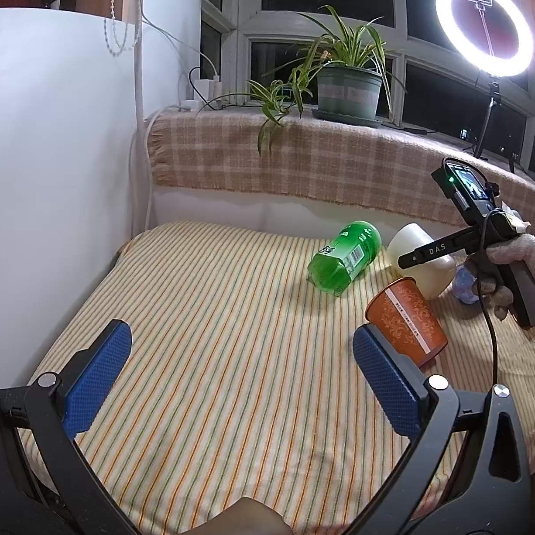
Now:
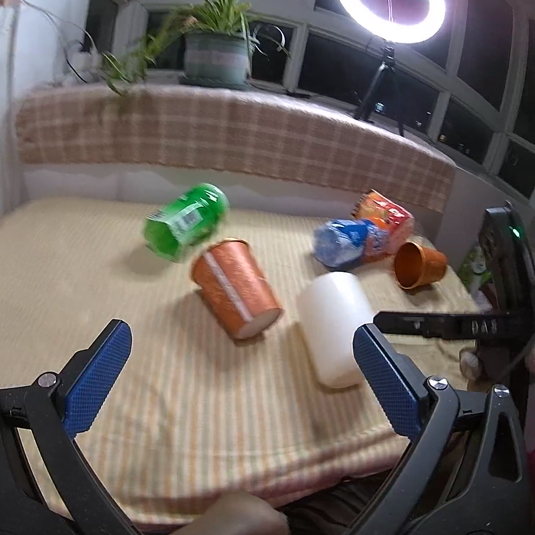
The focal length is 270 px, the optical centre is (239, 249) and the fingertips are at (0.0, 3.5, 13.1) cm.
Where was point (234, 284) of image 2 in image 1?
[414, 320]
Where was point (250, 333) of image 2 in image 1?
[424, 365]
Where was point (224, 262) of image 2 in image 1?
[403, 299]
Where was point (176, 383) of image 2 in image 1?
[358, 415]
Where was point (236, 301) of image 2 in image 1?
[417, 336]
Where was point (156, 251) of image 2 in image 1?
[318, 285]
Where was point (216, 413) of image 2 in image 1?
[391, 442]
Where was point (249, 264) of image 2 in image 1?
[422, 301]
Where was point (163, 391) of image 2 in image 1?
[347, 423]
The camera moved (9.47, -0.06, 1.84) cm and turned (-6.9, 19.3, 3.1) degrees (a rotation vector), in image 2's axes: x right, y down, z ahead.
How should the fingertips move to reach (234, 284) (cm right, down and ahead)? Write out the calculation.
In image 1: (414, 320)
Lens distortion: too large to triangulate
Estimated depth ≈ 24.4 cm
Right of the camera = (x - centre x) * depth / focal length = (234 - 239) * 24.4 / 270 = -0.5 cm
Down from the camera = (y - centre y) * depth / focal length = (284 - 249) * 24.4 / 270 = 3.2 cm
Offset = (right, down, depth) - fingertips = (-0.5, 3.2, 24.4) - (0.0, 3.5, 13.1) = (-0.5, -0.3, 11.3) cm
Between the fingers? no
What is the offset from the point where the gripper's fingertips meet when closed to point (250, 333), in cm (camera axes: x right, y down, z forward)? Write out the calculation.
In image 1: (424, 365)
Lens distortion: too large to triangulate
Estimated depth ≈ 25.5 cm
Right of the camera ≈ 1.1 cm
Down from the camera ≈ 8.3 cm
Offset = (right, down, depth) - fingertips = (1.1, 8.3, 25.5) - (0.0, 3.5, 13.1) = (1.1, 4.8, 12.4) cm
Between the fingers? no
